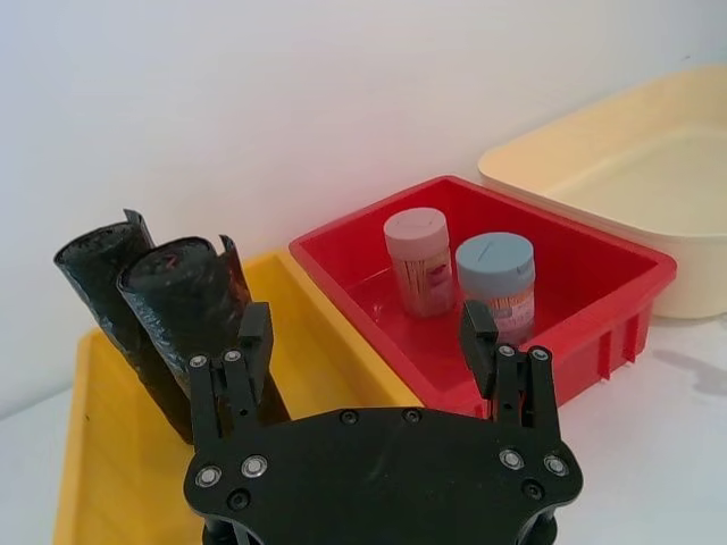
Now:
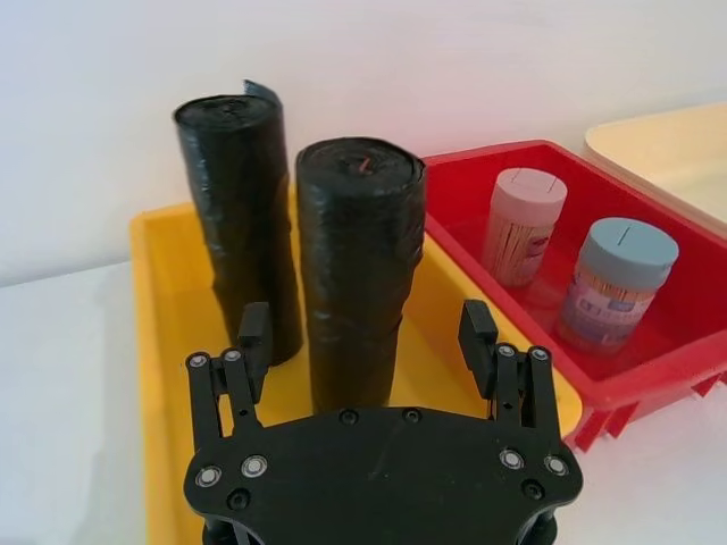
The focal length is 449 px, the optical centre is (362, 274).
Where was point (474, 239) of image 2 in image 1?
[399, 280]
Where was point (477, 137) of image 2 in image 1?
[385, 189]
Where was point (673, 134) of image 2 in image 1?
[573, 136]
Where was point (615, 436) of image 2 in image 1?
hidden
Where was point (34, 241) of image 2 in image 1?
[4, 380]
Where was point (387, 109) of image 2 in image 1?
[289, 188]
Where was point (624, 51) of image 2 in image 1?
[499, 79]
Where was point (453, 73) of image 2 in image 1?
[339, 142]
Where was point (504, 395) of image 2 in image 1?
on the gripper
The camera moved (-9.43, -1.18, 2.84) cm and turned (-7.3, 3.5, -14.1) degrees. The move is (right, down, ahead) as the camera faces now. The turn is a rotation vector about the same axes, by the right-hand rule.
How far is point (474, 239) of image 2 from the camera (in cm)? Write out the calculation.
In image 1: (399, 280)
Lens distortion: small
With the camera's turn undone = (399, 280) rotated by (7.3, -3.5, 14.1) degrees = (376, 229)
Parallax in x = 376 - 474 = -98 px
Pixels from centre = 376 - 362 = 14 px
Depth = (focal length * move right - pixels from centre * move ahead) / parallax = (449 * (-9.43) - 14 * 2.84) / (-98) = (-4234.07 - 39.76) / (-98) = -4273.83 / (-98) = 43.6 cm
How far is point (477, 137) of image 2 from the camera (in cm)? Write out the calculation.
In image 1: (385, 189)
Lens distortion: small
With the camera's turn undone = (385, 189) rotated by (7.3, -3.5, 14.1) degrees = (386, 134)
Parallax in x = 386 - 477 = -91 px
Pixels from centre = 386 - 362 = 24 px
Depth = (focal length * move right - pixels from centre * move ahead) / parallax = (449 * (-9.43) - 24 * 2.84) / (-91) = (-4234.07 - 68.16) / (-91) = -4302.23 / (-91) = 47.3 cm
